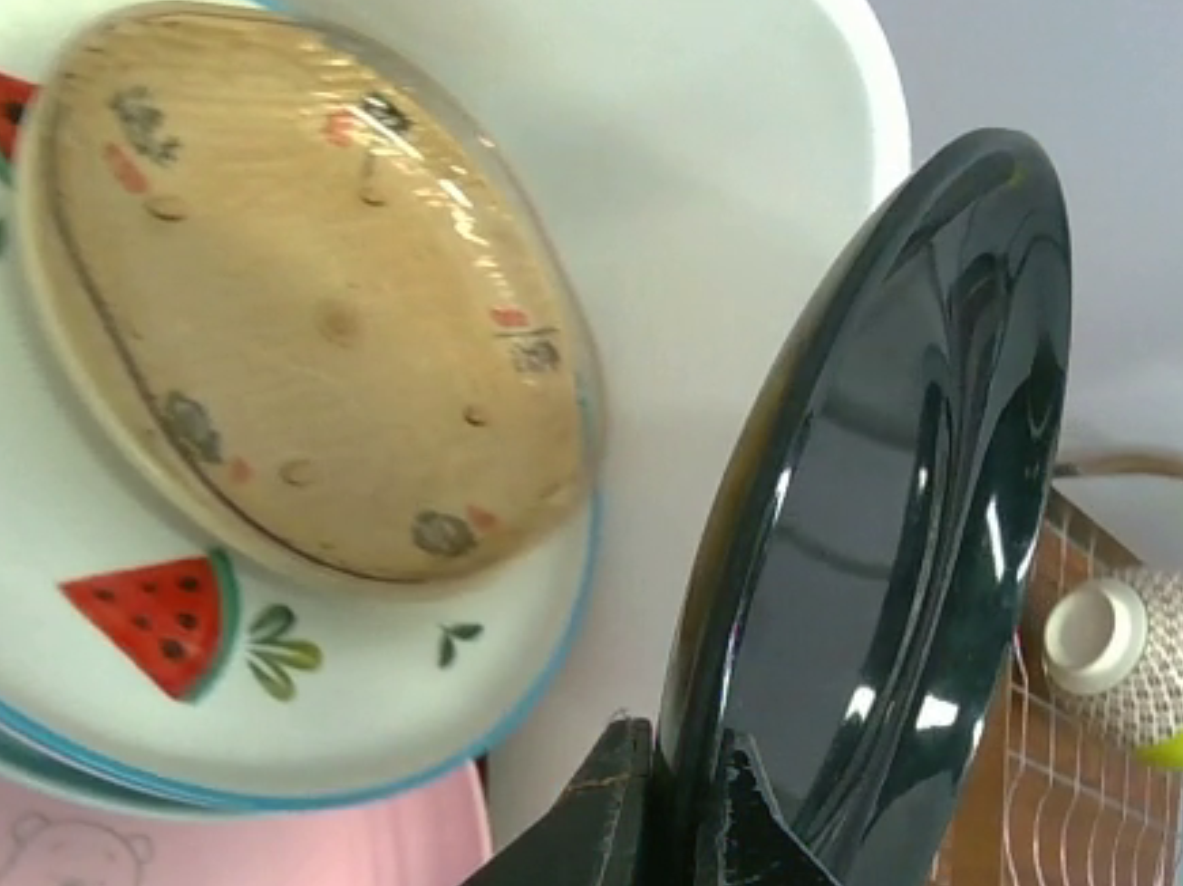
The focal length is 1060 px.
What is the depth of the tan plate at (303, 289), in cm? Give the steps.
Physical size ≈ 14.2 cm
Edges: (138, 10), (457, 579)
Size in the image = √((457 − 138)² + (579 − 10)²) = 652 px
Depth = focal length × physical size / size in the image = 1060 × 14.2 / 652 = 23.1 cm
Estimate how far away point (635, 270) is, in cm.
32.2
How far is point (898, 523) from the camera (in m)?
0.19
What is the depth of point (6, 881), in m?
0.21
